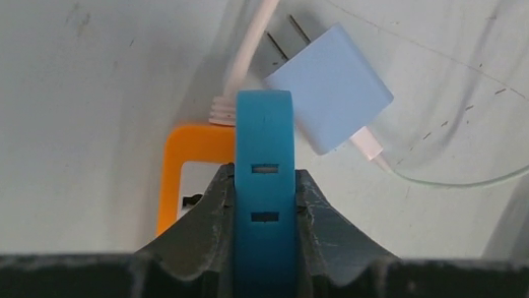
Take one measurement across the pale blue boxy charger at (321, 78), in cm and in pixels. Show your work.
Physical size ~ 4.1 cm
Edge pixels: (301, 51), (359, 129)
Size in the image = sqrt((359 - 301)**2 + (129 - 51)**2) = 97 px
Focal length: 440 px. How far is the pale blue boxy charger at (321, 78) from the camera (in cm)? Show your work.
Depth = focal length * physical size / size in the image = 440 * 4.1 / 97 = 18.6 cm
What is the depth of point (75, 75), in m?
0.194
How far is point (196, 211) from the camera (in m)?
0.106
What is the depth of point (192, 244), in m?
0.085
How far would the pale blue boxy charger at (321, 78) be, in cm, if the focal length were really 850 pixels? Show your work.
Depth = focal length * physical size / size in the image = 850 * 4.1 / 97 = 35.9 cm
